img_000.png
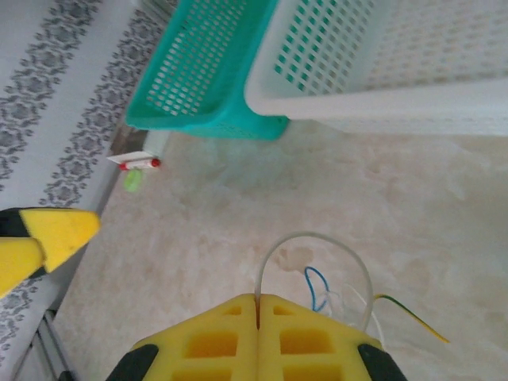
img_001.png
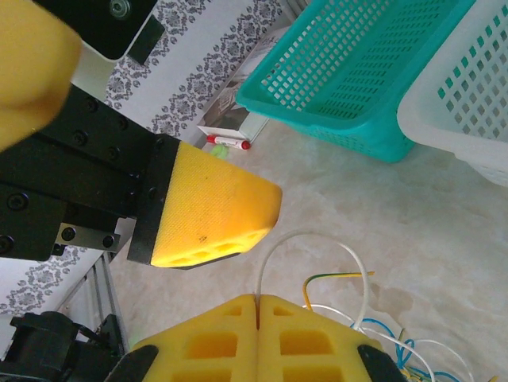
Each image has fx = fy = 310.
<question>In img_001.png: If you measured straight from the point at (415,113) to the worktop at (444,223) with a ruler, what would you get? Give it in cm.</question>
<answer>10.9</answer>
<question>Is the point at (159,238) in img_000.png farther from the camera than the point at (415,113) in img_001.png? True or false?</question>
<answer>true</answer>
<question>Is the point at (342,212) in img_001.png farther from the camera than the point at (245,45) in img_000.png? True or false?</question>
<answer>false</answer>
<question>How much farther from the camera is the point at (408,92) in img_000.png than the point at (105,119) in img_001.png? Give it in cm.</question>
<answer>2.9</answer>
